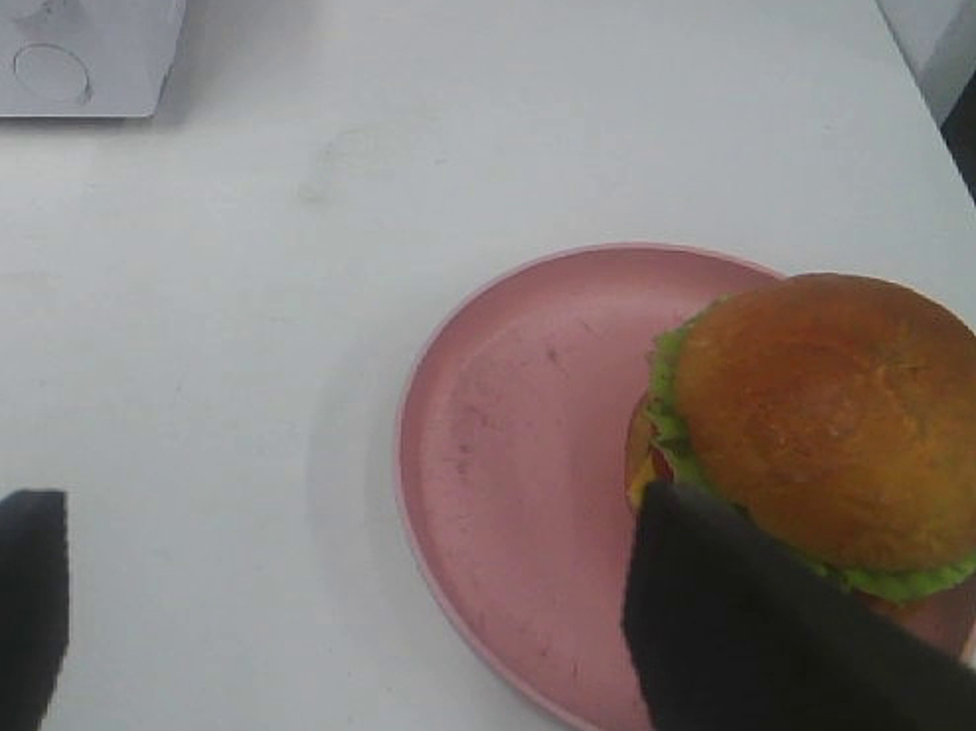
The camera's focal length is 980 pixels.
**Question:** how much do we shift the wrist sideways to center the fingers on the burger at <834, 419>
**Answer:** right: 15.3 centimetres

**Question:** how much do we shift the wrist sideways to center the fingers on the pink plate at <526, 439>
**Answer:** right: 7.8 centimetres

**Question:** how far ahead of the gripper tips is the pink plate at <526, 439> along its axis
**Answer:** 25.0 centimetres

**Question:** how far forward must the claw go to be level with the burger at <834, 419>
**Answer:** 16.8 centimetres

